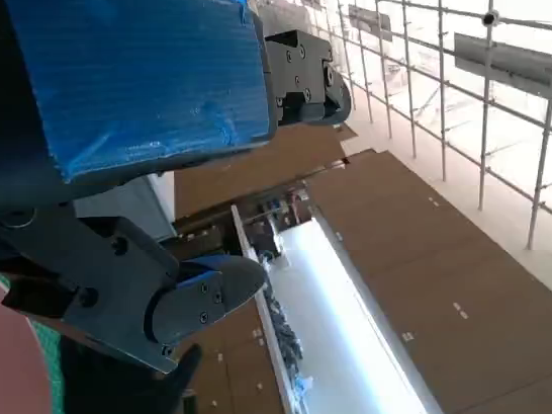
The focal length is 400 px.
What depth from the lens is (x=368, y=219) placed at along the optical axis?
3.039 meters

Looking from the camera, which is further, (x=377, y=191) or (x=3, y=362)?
(x=377, y=191)

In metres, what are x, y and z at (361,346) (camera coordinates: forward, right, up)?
(2.381, 0.521, -0.850)

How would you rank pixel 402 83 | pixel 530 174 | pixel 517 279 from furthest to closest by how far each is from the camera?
1. pixel 402 83
2. pixel 530 174
3. pixel 517 279

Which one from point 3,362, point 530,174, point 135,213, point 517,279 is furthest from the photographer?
point 530,174

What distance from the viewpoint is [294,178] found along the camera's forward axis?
370.9cm

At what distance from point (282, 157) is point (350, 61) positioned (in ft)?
5.326

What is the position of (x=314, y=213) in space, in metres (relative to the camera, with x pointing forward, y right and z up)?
(3.395, 0.333, -0.054)

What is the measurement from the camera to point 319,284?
2.880m

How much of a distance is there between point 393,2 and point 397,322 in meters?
2.908

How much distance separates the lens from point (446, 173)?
363.1 cm

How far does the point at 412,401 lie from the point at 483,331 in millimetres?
517

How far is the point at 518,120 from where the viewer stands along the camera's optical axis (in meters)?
2.889

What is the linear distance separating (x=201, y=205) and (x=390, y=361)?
2.166m

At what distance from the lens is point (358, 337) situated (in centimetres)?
243.9

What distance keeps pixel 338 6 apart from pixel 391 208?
273.5cm

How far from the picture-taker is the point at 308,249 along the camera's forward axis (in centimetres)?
323.2

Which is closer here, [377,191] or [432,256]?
[432,256]

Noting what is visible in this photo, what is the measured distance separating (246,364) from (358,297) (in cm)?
82.7

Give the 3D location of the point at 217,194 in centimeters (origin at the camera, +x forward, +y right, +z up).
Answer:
(373.2, -54.3, 11.1)

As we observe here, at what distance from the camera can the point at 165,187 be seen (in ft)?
4.166

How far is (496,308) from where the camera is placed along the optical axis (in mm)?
2111
